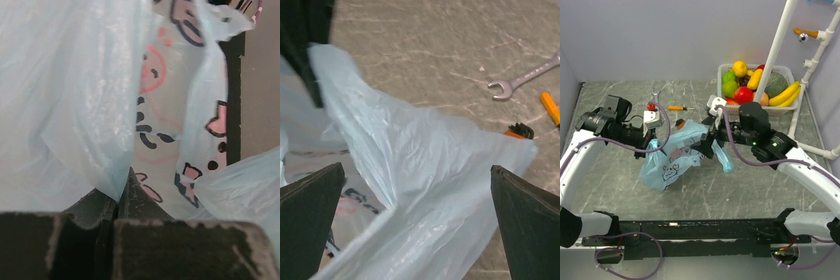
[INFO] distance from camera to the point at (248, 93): 491 millimeters
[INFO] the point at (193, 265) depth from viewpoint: 30 millimeters
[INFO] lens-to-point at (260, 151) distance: 471 millimeters
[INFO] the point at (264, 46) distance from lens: 531 millimeters
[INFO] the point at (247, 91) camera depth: 491 millimeters
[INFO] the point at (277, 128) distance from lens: 497 millimeters
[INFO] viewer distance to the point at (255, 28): 531 millimeters
